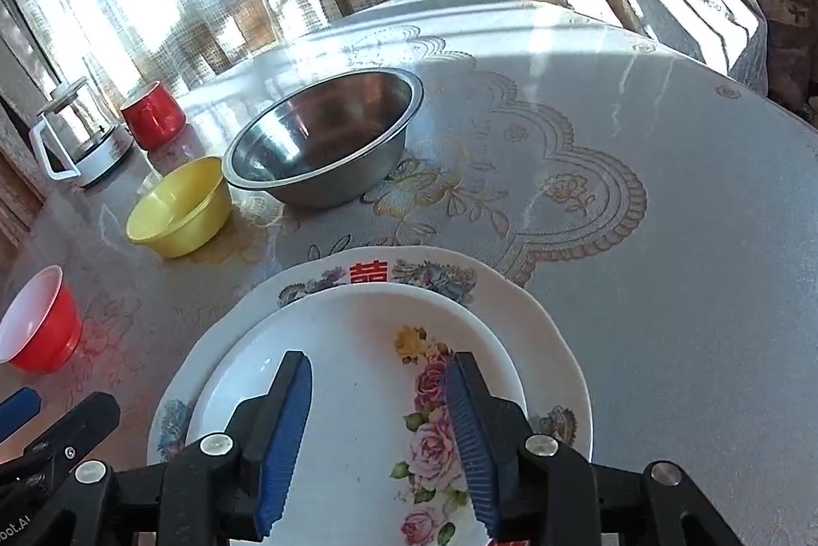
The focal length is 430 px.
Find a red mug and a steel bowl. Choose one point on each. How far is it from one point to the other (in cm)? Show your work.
Red mug: at (154, 118), depth ≈ 56.0 cm
Steel bowl: at (330, 141), depth ≈ 37.7 cm
Difference across the image ≈ 30.4 cm
Depth difference = 56.0 − 37.7 = 18.3 cm
Distance = √(difference across the image² + depth difference²) = √(30.4² + 18.3²) = 35.5 cm
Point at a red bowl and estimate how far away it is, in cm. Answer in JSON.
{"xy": [37, 334], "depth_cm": 27.1}
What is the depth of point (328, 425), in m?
0.185
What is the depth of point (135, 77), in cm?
93.9
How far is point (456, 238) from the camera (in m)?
0.267
